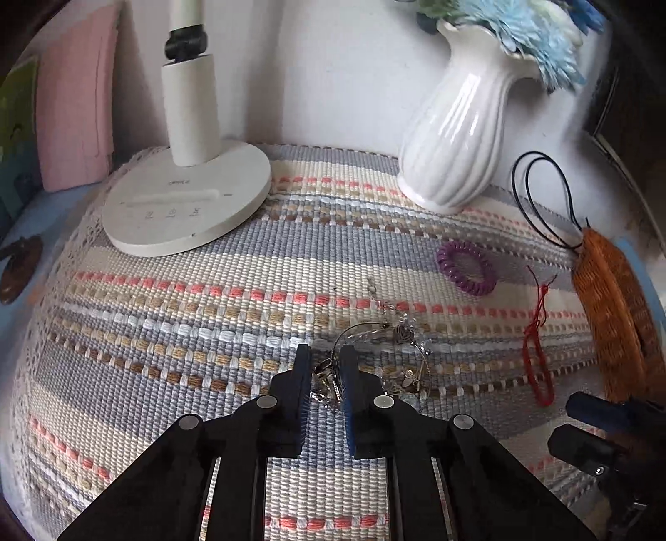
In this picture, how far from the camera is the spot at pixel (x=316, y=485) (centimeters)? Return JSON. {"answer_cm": 9.3}
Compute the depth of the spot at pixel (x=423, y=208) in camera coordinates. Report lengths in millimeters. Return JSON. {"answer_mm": 220}
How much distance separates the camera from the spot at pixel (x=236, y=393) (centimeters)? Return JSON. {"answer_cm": 11.4}
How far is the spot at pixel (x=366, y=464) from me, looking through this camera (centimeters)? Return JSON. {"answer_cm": 10.1}
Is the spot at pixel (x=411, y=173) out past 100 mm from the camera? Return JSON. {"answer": true}
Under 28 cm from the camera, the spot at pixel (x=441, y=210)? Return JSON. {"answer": true}
